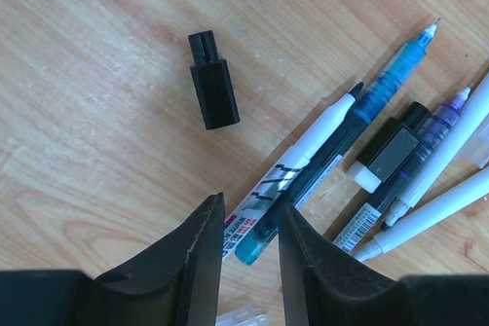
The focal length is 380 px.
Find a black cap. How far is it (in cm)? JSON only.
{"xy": [209, 72], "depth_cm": 13.1}
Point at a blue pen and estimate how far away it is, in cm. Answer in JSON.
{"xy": [411, 55], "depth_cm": 14.7}
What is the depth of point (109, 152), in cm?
14.5
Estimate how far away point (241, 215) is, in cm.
15.6
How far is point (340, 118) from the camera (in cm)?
14.9
